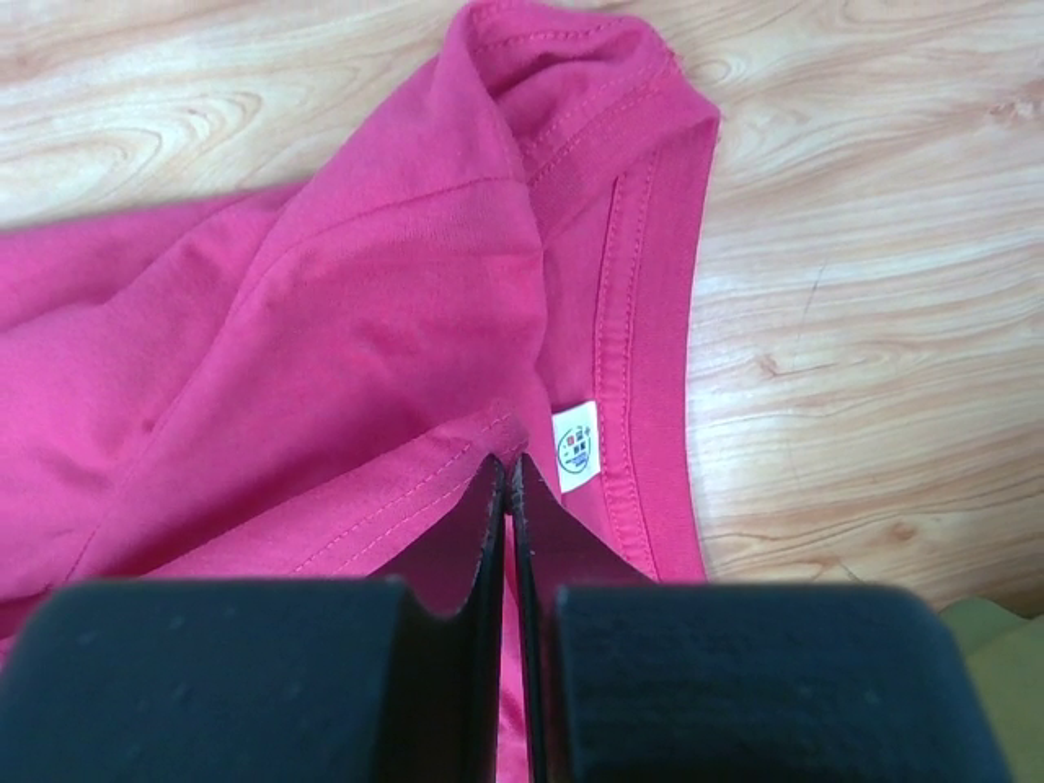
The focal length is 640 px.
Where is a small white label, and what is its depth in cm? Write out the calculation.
Position in the image: (576, 444)
Opposite edges: (573, 407), (579, 486)
Size in pixels = sqrt((579 - 573)**2 + (486 - 407)**2) = 79 px
Actual size ~ 2.6 cm
Distance from the camera = focal length * actual size / size in pixels = 640 * 2.6 / 79 = 21.1 cm
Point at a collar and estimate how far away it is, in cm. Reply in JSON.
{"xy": [653, 294], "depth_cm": 19.7}
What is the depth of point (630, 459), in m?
0.21
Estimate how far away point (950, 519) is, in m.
0.22
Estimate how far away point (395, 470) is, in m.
0.18
